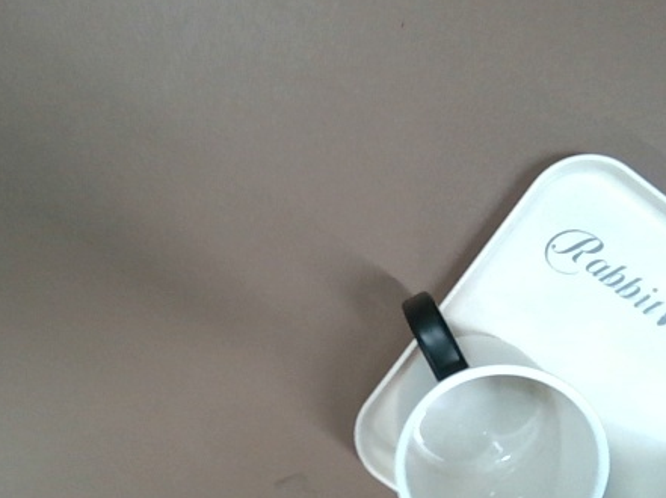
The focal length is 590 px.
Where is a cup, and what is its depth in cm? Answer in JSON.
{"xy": [502, 441], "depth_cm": 33.8}
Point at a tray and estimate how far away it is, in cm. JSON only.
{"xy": [601, 281], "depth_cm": 32.2}
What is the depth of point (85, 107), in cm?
32.4
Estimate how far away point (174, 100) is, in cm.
32.1
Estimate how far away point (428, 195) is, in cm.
32.3
